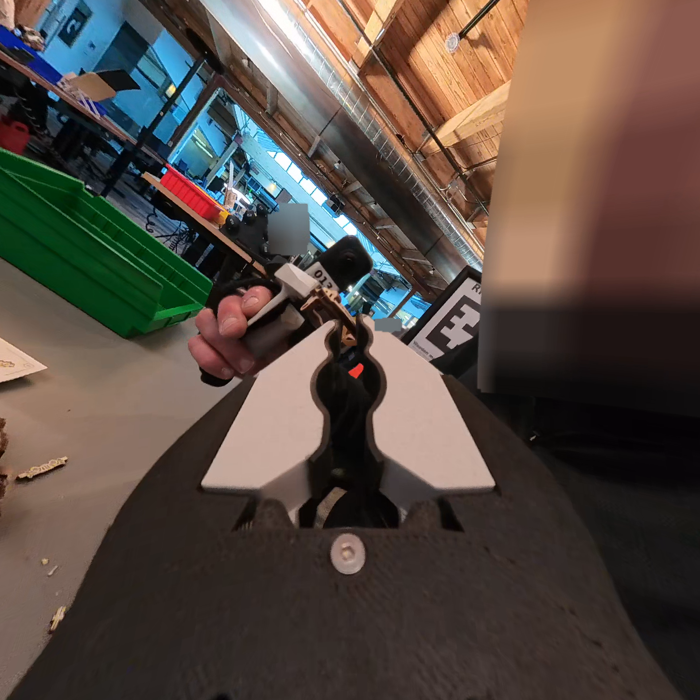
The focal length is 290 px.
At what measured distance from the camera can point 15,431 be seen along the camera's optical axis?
0.235 m

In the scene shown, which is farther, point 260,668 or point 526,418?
point 526,418

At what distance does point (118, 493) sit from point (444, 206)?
455.4 centimetres

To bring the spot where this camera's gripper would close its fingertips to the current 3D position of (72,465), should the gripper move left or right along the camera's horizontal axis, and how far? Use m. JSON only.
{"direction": "left", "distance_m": 0.231}

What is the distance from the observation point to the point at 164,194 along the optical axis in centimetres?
150.7

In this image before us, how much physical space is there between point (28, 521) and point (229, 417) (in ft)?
0.781

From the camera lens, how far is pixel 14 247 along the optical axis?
0.383 meters

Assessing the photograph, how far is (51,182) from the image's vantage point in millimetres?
486

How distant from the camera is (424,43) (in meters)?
2.987

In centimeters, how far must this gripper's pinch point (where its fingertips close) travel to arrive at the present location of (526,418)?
21.1

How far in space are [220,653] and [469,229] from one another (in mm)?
5124

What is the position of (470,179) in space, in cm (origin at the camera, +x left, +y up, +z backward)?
(-170.9, 241.7, -416.5)

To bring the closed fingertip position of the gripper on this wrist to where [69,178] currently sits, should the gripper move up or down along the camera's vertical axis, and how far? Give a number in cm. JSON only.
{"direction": "up", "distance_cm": 28.1}

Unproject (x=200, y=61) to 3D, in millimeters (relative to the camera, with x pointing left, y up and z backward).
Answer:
(1466, 2837, -2884)

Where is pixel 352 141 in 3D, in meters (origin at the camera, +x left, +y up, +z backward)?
(-0.032, 2.809, -3.953)

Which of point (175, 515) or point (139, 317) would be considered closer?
point (175, 515)

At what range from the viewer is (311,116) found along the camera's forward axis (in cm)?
379.5

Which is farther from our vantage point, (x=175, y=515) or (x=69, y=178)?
(x=69, y=178)

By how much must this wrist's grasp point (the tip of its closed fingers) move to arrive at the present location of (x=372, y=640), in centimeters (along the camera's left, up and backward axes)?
(-0.3, -5.5, 11.1)

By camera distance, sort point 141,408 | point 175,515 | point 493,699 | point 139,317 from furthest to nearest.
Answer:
point 139,317, point 141,408, point 175,515, point 493,699

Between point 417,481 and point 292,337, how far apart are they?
8.41 inches

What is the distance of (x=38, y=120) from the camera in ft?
8.214

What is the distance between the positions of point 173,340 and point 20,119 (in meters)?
3.703

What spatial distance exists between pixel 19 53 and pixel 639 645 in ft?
11.704

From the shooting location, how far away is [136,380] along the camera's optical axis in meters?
0.377

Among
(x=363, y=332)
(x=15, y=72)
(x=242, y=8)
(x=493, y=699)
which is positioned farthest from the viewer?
(x=242, y=8)

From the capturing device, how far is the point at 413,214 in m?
4.502
